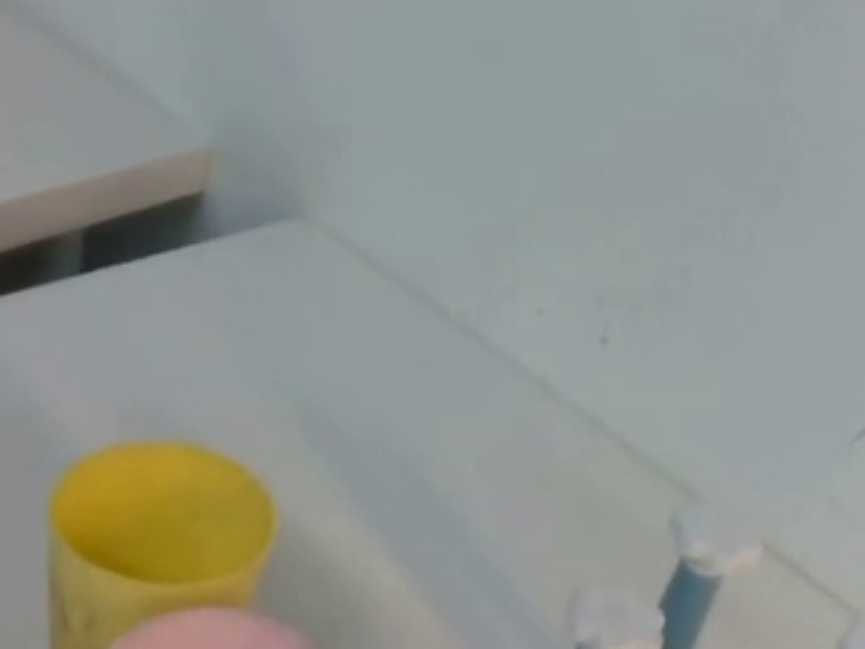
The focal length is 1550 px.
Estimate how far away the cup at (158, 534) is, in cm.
52.7
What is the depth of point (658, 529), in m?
0.719
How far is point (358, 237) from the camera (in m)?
0.848
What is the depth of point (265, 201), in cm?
88.9
